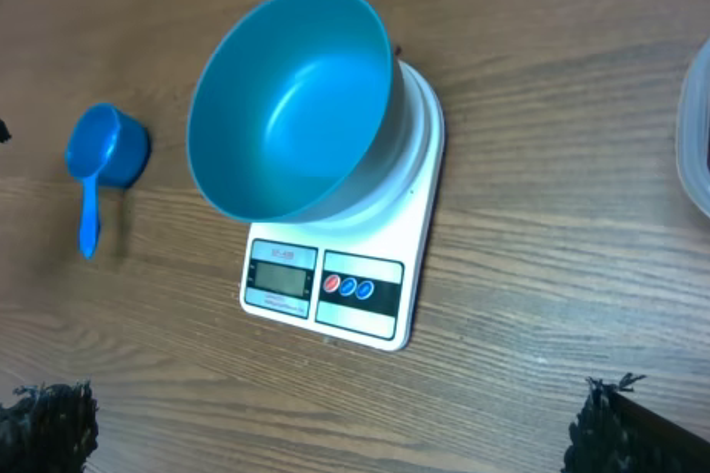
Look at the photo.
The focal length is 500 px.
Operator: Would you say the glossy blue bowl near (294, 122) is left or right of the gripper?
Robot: left
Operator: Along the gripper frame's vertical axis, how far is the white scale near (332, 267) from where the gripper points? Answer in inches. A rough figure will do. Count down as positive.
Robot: 4
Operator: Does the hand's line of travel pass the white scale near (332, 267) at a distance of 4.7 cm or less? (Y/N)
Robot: N
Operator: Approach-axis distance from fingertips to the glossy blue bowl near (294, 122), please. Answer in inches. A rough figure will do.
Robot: 13
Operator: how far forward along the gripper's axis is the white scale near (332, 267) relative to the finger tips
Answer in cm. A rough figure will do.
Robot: 26
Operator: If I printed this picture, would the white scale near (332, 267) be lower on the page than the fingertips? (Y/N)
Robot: N
